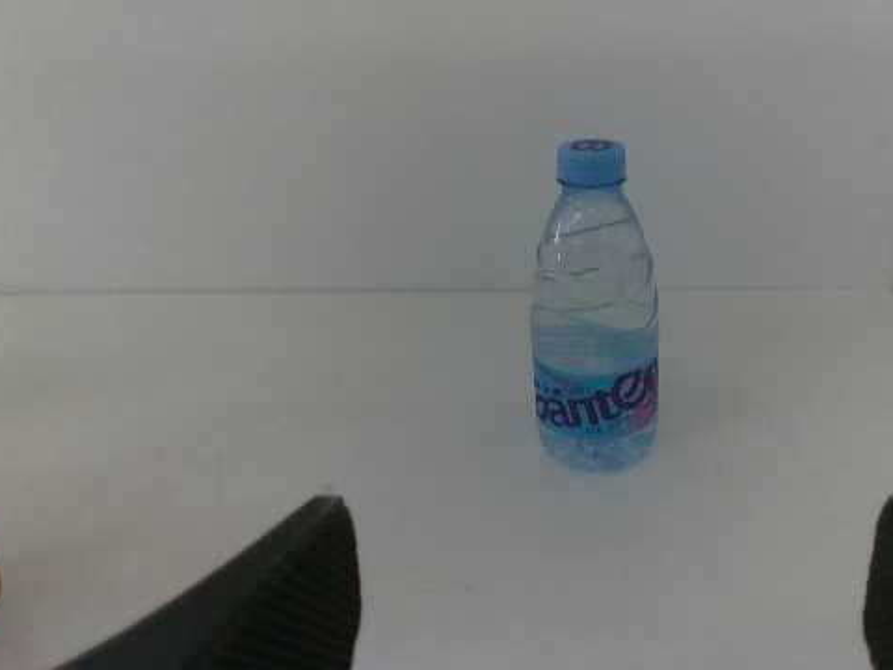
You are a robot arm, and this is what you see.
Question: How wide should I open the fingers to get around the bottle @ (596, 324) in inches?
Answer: Just about 2.5 inches.

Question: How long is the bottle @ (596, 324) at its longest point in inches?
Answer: About 6.5 inches, I think.

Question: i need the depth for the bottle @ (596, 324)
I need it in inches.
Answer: Approximately 15.9 inches.

